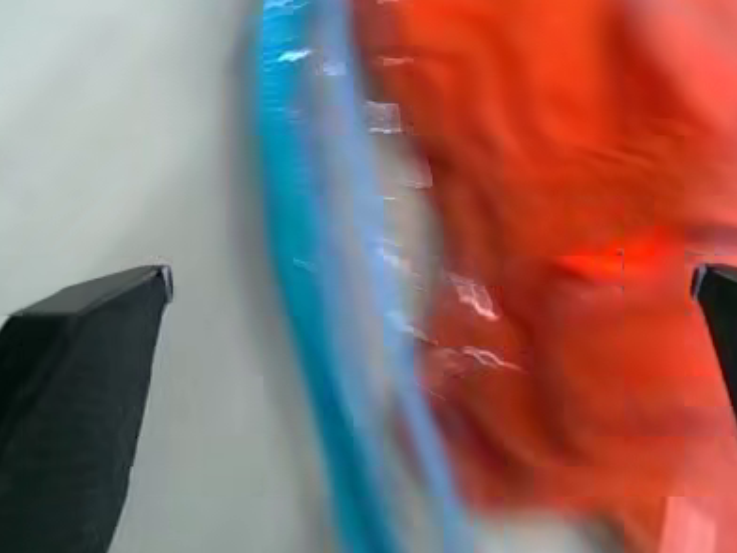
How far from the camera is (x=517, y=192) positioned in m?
0.166

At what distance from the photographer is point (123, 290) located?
0.285ft

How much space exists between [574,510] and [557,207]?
63 mm

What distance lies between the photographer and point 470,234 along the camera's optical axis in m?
0.168

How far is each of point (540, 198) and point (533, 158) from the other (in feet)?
0.033

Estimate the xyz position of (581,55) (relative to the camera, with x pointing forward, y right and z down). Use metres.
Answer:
(0.181, 0.053, -0.055)

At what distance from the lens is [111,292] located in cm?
8.5

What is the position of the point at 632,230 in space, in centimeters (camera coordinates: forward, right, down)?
(16.2, 5.8, -1.0)

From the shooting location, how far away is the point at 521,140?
17.0cm

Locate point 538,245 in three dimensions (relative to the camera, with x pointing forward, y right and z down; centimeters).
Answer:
(16.0, 3.7, -0.7)

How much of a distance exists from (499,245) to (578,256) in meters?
0.017

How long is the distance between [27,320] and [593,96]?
0.468 ft

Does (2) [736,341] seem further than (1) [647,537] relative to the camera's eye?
No

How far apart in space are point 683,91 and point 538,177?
0.146 feet

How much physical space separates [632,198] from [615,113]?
0.077 ft

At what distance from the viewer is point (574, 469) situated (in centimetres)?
14.8

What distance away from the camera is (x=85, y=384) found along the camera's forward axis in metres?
0.075

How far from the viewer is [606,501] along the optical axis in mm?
149

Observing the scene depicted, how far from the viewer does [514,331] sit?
0.518ft
